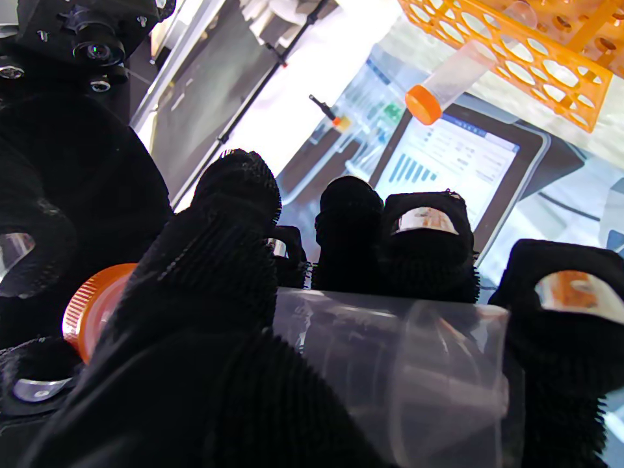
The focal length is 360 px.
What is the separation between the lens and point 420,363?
0.076 meters

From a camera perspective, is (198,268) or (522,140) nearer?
(198,268)

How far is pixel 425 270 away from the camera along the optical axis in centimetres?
9.7

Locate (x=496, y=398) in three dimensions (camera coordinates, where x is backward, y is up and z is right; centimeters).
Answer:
(-7.0, -3.4, 3.8)

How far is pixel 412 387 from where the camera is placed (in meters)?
0.075

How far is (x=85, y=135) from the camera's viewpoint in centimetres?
17.9

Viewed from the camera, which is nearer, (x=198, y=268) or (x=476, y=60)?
(x=198, y=268)

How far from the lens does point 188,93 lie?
2154 mm

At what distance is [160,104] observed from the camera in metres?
2.558

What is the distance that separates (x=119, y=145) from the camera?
0.613 ft

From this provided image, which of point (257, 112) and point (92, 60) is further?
point (257, 112)

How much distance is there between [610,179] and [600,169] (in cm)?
2.5

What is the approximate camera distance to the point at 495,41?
248 mm

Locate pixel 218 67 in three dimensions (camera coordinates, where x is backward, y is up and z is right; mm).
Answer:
(-1946, 892, -493)

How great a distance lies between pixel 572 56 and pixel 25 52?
0.910ft

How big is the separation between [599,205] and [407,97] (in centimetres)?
46.8

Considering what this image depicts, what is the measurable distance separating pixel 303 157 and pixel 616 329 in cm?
108.7

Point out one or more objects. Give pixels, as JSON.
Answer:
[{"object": "clear test tube", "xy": [387, 364]}]
